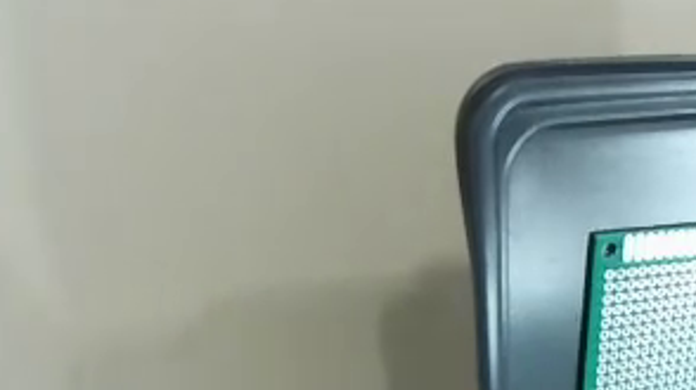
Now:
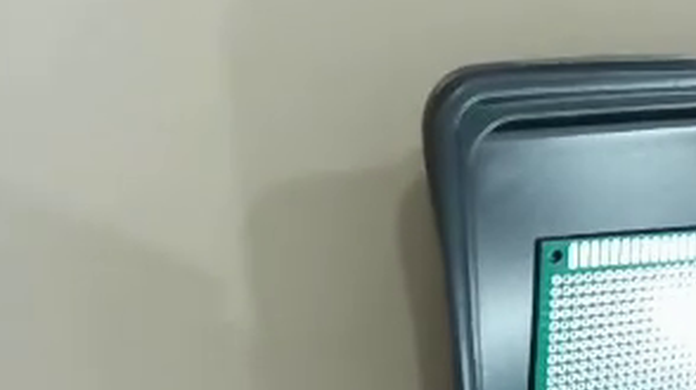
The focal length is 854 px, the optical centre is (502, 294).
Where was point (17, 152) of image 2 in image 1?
out of view
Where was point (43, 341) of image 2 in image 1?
out of view
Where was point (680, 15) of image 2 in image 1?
[59, 57]
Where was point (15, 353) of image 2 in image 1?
out of view
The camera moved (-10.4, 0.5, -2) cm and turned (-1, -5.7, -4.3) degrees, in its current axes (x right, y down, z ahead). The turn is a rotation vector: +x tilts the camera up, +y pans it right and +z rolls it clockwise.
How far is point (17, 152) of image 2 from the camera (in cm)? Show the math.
In image 1: out of view, so can't triangulate
Depth by eye ≈ 12.8 cm
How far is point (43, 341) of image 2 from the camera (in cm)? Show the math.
In image 1: out of view, so can't triangulate
Depth by eye ≈ 13.9 cm
